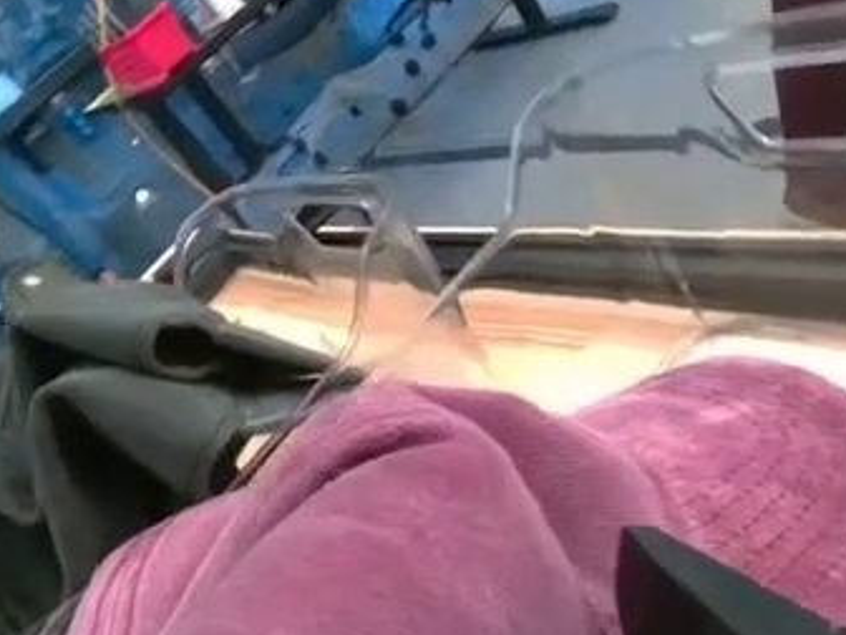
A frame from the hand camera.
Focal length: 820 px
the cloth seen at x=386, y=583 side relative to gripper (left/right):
left
